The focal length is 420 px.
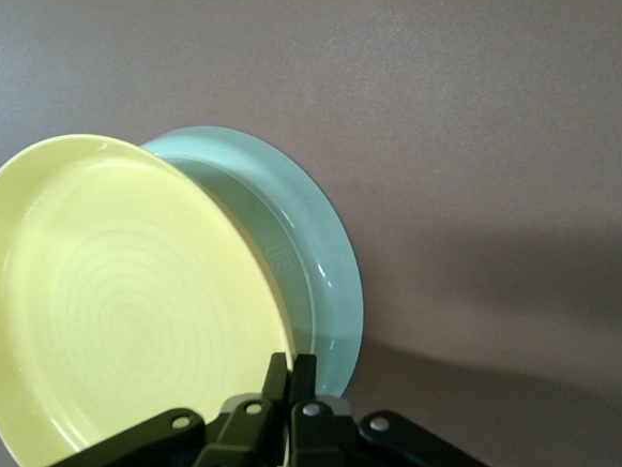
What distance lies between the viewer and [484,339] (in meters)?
0.17

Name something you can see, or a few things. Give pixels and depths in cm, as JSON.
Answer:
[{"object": "green plate", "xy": [300, 250], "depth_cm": 19.6}]

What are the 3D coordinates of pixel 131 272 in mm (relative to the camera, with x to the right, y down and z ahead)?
(-83, 18, 193)

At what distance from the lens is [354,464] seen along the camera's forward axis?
0.11 m

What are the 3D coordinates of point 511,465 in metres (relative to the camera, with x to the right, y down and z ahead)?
(0.087, 0.101, 0.177)

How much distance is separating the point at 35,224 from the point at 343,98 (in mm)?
162

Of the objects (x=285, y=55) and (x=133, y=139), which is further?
(x=133, y=139)

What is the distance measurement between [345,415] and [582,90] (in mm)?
141

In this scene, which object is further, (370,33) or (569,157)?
(370,33)

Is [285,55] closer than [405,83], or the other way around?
[405,83]

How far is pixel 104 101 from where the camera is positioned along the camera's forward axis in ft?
0.79

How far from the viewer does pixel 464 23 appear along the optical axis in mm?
159

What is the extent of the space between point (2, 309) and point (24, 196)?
2.64 inches

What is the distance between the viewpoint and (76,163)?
18.7 cm

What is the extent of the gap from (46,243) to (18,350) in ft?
0.21

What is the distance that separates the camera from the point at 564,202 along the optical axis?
15.4cm

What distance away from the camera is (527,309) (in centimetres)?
16.5

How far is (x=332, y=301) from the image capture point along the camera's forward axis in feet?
0.64
